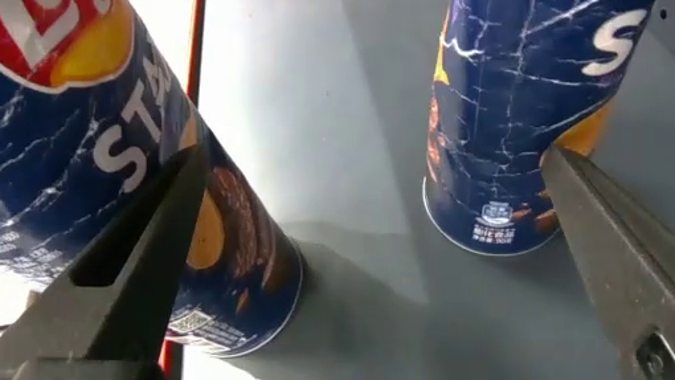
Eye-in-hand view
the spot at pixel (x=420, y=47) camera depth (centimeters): 27.8
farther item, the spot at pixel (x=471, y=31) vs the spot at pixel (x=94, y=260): spot at pixel (x=471, y=31)
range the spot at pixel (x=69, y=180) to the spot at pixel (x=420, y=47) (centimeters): 23.4
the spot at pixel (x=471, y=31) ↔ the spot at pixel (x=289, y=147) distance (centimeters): 16.1
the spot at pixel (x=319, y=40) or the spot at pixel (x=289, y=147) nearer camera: spot at pixel (x=289, y=147)
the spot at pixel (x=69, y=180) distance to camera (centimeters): 9.4
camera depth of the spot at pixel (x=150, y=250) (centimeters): 8.9
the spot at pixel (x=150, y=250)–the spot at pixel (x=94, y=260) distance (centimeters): 1.0
